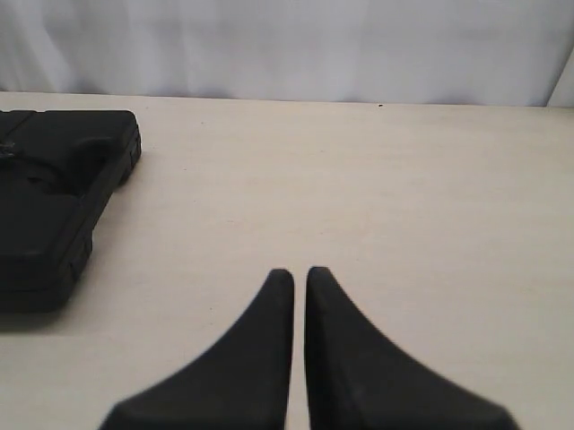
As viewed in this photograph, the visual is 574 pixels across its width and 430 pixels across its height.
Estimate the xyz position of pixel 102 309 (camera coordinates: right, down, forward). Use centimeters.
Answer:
(-14.3, 8.8, 34.9)

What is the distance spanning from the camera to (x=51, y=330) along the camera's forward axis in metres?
0.332

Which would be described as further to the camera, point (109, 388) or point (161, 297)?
point (161, 297)

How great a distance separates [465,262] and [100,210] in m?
0.332

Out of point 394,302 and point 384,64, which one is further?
point 384,64

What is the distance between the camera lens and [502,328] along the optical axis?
0.344m

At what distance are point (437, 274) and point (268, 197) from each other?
190mm

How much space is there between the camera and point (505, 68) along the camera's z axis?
67.1 centimetres

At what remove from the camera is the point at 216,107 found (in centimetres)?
68.2

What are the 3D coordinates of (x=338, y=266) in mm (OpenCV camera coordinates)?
(47, 62, 395)

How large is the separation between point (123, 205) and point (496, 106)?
58.5 centimetres

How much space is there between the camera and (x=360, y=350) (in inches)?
2.95

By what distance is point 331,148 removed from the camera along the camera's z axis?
581mm

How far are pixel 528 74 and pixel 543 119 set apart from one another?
7.2cm

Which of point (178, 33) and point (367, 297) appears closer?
point (367, 297)

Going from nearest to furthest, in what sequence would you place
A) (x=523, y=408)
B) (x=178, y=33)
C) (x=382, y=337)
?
(x=382, y=337)
(x=523, y=408)
(x=178, y=33)

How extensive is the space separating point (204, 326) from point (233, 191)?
18.6cm

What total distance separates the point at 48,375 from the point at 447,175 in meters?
0.448

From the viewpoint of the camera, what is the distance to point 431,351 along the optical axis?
1.063ft

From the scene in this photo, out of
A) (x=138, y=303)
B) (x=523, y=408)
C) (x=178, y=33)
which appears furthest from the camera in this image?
(x=178, y=33)

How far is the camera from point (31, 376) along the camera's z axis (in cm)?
29.9

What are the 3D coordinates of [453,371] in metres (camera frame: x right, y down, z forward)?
(0.117, 0.121, 0.311)

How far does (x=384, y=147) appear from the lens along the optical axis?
0.587 metres
